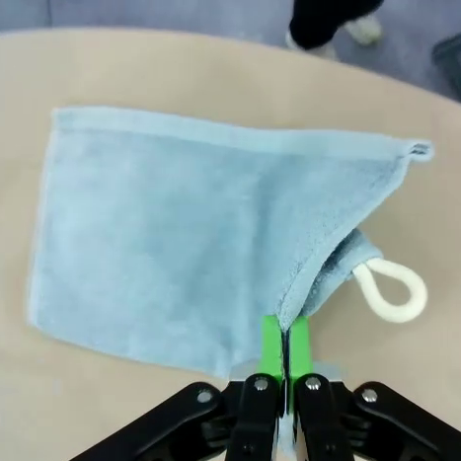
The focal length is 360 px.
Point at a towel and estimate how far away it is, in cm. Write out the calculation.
Location: (175, 237)
Endpoints: (215, 376), (240, 127)
Apparent span = √((240 − 215)² + (376 − 127)²) = 250 px
Real span ≈ 21.0 cm
Distance from the camera = focal length × real span ÷ apparent span = 360 × 21.0 ÷ 250 = 30.2 cm
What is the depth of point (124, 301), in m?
0.281
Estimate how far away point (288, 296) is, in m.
0.142
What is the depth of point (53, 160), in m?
0.263
